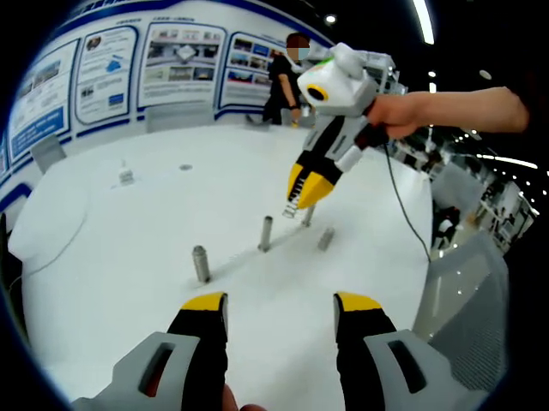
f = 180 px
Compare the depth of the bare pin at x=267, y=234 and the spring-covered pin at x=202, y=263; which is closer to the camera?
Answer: the spring-covered pin
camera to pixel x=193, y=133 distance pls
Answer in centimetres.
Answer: roughly 77.7 cm
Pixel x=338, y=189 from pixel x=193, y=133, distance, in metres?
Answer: roughly 0.727 m
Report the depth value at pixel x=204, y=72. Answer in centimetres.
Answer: roughly 152.8 cm
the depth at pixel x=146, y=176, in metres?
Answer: roughly 0.374 m
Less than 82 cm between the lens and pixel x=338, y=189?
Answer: yes
